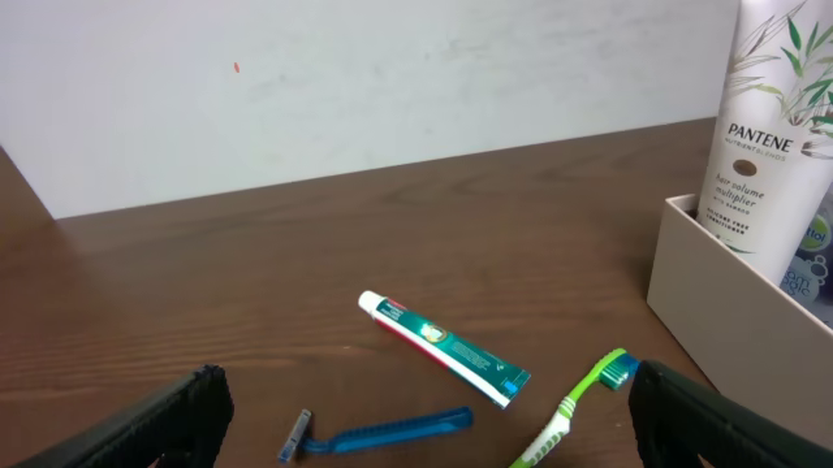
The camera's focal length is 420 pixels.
**Question:** If a divider were set up midway between the toothpaste tube seen at (499,378) and the white Pantene tube seen at (771,160), which compartment would the toothpaste tube seen at (499,378) end up in, from the camera's view: right or left?
**Answer:** left

**Question:** If your eyes travel down the frame, which of the toothpaste tube seen at (499,378) or the white Pantene tube seen at (771,160) is the final one they meet?
**Answer:** the toothpaste tube

**Question:** Looking from the camera, where would a wedge on the white Pantene tube seen at (771,160) stop it from drifting sideways into the toothpaste tube seen at (499,378), left or right?
**Answer:** left

